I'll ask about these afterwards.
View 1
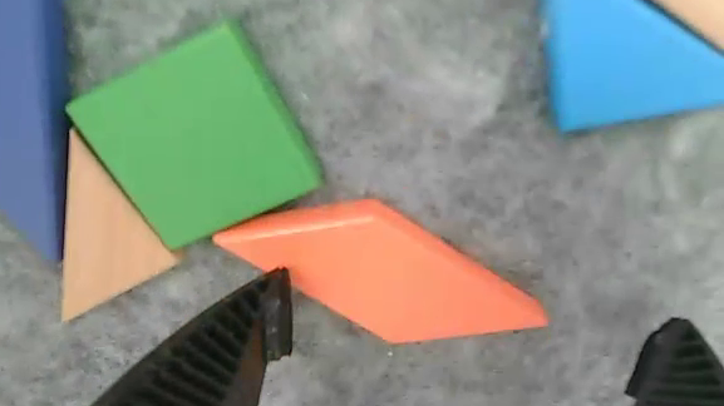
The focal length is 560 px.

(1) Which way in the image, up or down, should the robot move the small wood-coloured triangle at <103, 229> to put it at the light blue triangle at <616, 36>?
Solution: up
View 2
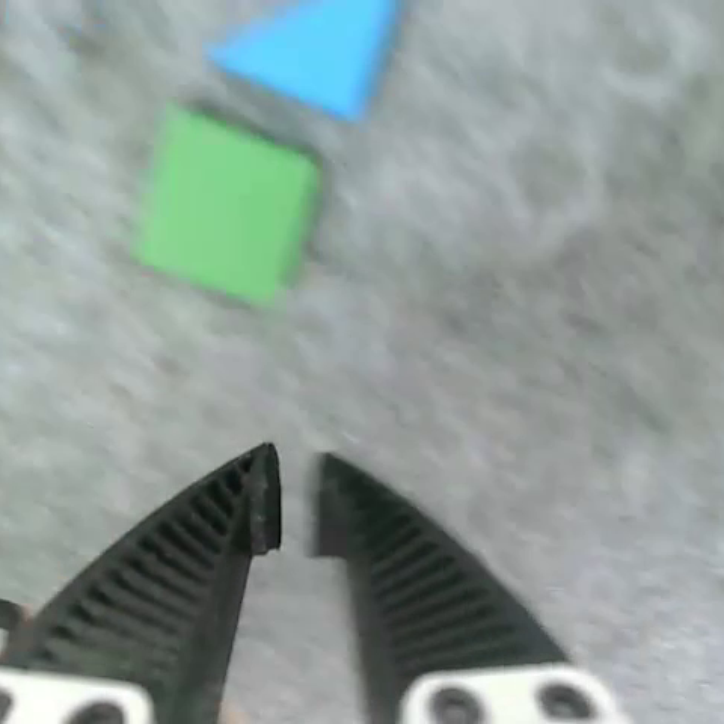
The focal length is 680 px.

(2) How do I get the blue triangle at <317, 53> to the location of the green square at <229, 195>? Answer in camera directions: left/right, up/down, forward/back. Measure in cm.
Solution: left 2.1 cm, then down 2.9 cm, then forward 0.9 cm
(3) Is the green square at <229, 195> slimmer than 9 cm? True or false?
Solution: true
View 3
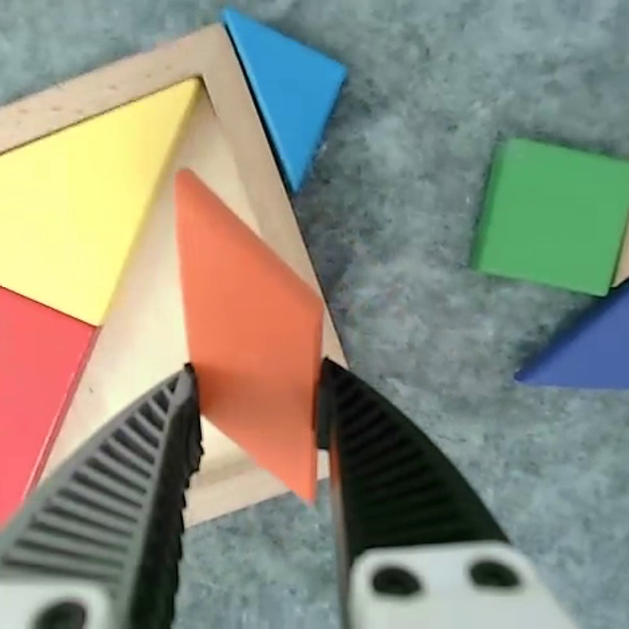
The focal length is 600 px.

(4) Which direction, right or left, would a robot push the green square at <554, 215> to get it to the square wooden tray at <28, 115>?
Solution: left
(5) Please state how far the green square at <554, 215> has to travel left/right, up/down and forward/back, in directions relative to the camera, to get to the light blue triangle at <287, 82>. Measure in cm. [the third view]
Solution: left 6.6 cm, then up 3.3 cm, then back 0.0 cm
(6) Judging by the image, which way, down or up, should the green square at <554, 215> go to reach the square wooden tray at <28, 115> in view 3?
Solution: up
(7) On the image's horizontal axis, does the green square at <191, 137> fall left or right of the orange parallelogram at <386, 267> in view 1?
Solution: left
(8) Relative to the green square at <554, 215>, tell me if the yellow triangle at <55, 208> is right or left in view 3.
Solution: left
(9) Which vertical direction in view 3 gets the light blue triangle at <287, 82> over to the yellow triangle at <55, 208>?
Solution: down
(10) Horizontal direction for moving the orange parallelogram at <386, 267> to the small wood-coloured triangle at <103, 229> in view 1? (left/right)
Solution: left
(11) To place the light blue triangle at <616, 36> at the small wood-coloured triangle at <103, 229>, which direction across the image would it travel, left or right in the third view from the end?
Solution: left
